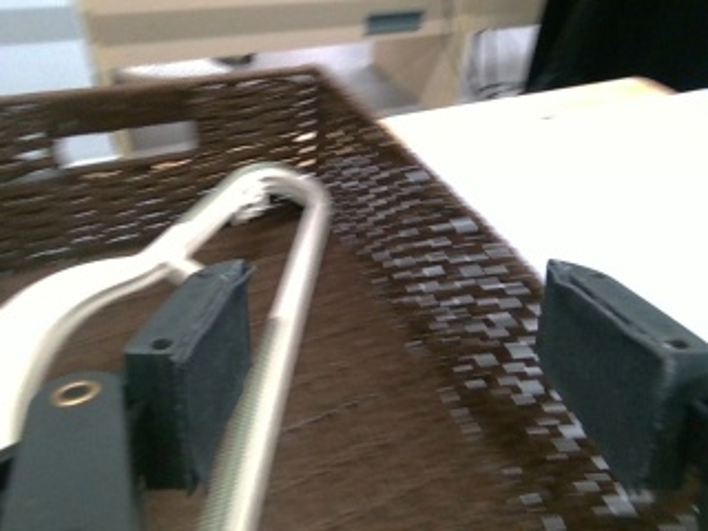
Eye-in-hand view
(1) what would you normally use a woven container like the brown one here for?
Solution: it's normally used for storing or carrying household items.
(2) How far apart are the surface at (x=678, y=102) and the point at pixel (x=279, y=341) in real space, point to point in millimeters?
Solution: 633 mm.
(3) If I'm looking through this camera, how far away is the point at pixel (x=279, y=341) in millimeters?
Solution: 293 mm.
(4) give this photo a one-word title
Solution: basket
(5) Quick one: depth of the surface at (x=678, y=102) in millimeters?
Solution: 630 mm.
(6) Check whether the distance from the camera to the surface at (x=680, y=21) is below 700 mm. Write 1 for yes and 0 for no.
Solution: 0
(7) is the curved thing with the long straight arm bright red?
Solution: no, it's white or cream
